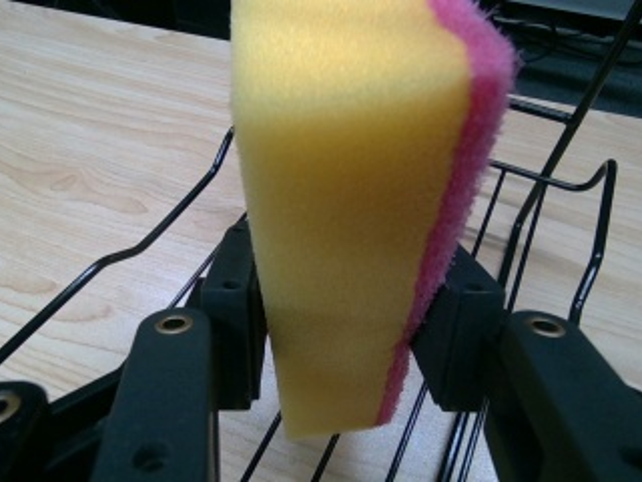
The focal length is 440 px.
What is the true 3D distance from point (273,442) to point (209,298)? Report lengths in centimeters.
10.5 centimetres.
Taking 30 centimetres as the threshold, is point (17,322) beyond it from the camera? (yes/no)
No.
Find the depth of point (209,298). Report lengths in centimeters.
7.3 centimetres.
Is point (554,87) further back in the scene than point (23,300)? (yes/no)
Yes.
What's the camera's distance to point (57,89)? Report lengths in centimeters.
30.4 centimetres.
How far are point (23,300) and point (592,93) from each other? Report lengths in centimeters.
25.2 centimetres.
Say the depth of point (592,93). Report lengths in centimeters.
16.5 centimetres.
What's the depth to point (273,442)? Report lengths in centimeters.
15.7 centimetres.
